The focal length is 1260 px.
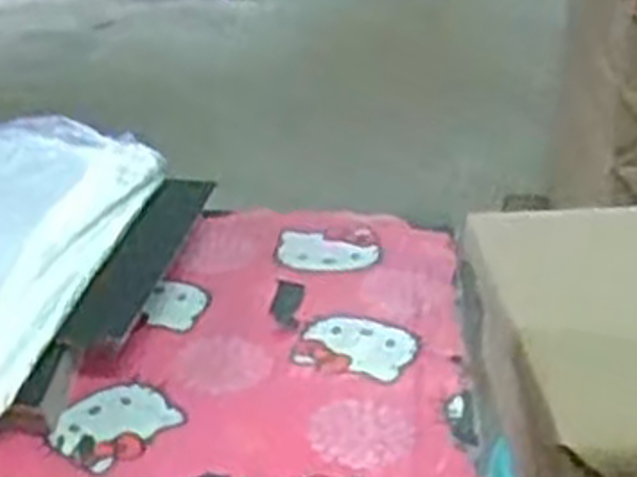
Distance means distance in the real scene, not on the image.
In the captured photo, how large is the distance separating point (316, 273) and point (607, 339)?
343mm

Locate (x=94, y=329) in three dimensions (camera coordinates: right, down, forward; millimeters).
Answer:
(-146, 59, 810)

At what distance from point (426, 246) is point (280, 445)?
0.288 meters

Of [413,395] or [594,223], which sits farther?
[594,223]

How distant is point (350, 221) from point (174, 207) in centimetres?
14.1

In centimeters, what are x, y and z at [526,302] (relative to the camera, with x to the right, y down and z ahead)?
(18.3, 5.7, 114.8)

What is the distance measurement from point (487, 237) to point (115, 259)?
0.408m

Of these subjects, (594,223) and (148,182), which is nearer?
(148,182)

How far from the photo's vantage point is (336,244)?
0.960m

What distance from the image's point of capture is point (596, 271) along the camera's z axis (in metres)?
1.176

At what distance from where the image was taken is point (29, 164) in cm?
93.5

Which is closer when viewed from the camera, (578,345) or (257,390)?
(257,390)

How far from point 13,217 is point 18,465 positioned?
214 millimetres

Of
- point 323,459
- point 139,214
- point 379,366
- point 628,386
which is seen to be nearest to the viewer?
point 323,459

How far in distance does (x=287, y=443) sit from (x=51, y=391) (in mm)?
147

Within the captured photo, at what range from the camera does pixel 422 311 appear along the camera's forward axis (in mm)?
879

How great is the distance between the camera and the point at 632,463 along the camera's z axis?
0.910 meters

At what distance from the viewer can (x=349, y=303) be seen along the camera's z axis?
88.6cm

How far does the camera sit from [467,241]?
3.729 ft

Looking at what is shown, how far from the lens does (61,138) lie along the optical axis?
0.971 metres

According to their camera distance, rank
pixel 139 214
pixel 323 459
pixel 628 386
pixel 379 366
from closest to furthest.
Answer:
1. pixel 323 459
2. pixel 379 366
3. pixel 139 214
4. pixel 628 386

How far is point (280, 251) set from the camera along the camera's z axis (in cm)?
95.7

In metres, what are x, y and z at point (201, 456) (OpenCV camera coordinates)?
(-0.066, 0.123, 0.710)
